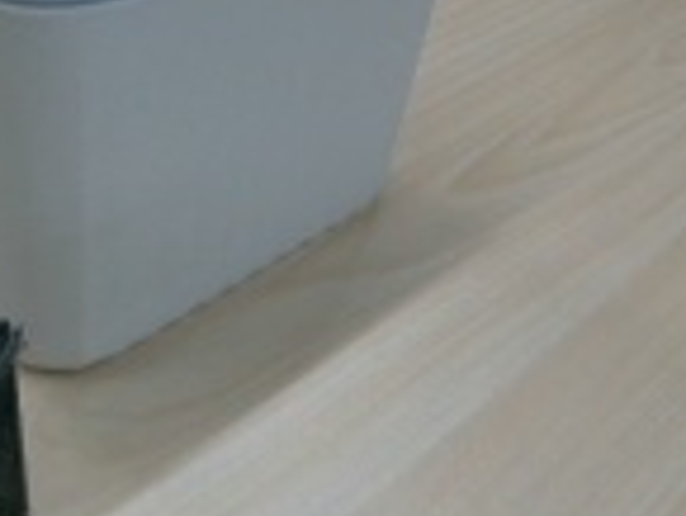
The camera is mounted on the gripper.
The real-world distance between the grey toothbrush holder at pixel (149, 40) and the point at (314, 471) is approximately 0.113m.
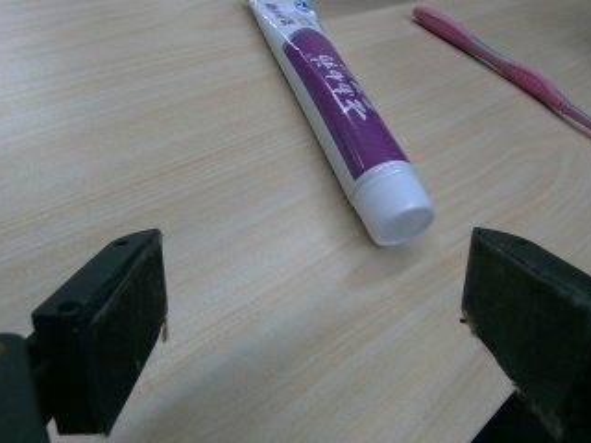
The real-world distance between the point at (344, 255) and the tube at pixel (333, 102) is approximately 0.072m.
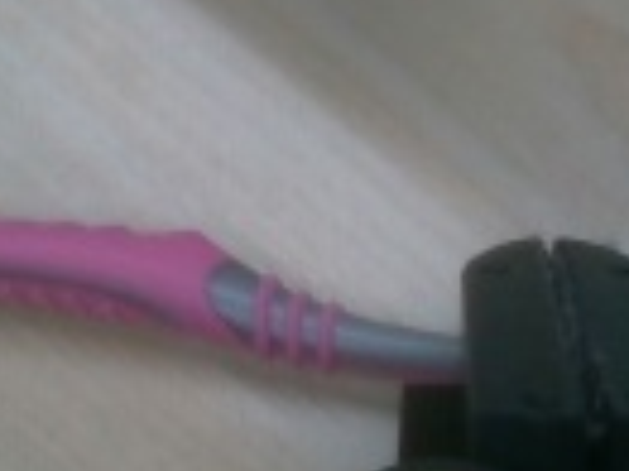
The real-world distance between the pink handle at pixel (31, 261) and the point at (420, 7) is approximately 0.059m.
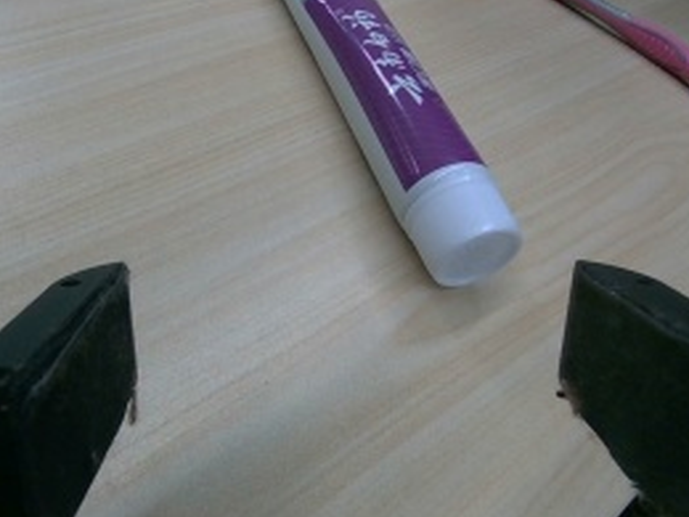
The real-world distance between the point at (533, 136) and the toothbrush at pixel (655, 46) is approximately 0.106m.
